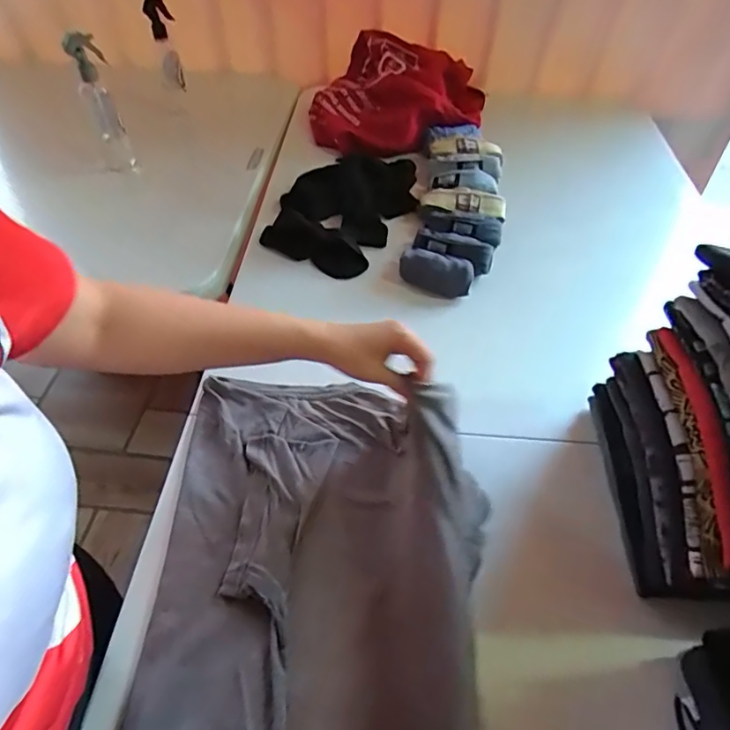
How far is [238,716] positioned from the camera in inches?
16.24

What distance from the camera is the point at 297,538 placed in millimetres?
508

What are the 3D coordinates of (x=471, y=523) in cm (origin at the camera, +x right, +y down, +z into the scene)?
(9.2, 13.7, 45.8)

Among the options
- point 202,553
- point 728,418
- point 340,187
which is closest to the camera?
point 728,418

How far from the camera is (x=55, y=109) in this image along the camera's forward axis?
1.29 meters

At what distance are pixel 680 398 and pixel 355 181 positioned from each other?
63.8cm

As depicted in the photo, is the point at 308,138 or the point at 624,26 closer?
the point at 624,26

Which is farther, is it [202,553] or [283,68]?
[283,68]

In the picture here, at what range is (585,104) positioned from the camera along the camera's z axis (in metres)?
1.06

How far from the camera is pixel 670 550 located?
17.60 inches

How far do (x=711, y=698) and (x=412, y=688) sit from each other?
0.772 feet

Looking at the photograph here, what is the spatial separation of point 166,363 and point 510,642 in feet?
1.24

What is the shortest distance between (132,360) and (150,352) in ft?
0.05

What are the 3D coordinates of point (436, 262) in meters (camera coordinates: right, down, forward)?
(0.099, -0.142, 0.728)

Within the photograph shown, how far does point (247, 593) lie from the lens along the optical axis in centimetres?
46.1

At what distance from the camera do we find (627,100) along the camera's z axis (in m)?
1.01

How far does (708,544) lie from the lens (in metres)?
0.41

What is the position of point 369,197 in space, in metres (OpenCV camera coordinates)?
(0.008, -0.280, 0.885)

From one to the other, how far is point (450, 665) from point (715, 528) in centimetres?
25.4

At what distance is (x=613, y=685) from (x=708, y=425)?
0.798 feet

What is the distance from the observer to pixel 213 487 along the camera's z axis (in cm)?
53.8

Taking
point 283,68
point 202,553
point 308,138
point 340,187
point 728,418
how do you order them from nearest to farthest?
point 728,418, point 202,553, point 340,187, point 308,138, point 283,68

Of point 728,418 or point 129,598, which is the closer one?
point 728,418
